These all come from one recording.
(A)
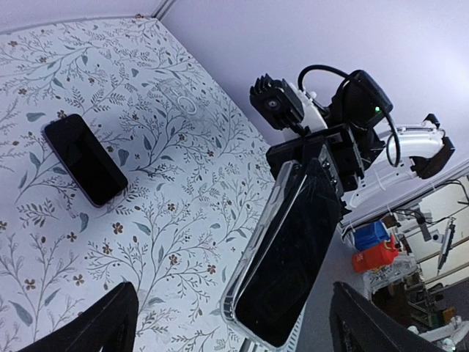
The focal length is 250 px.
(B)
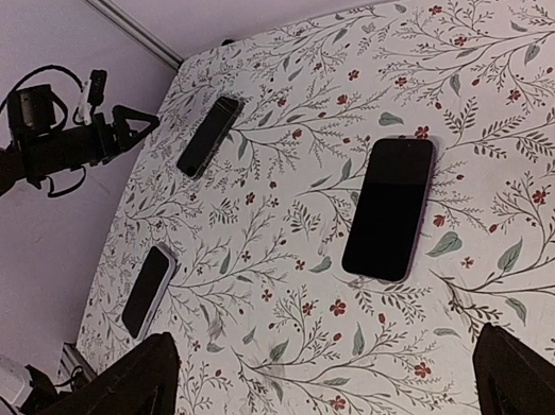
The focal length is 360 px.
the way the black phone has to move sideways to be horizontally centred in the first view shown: right.
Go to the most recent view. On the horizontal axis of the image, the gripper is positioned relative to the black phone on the left.
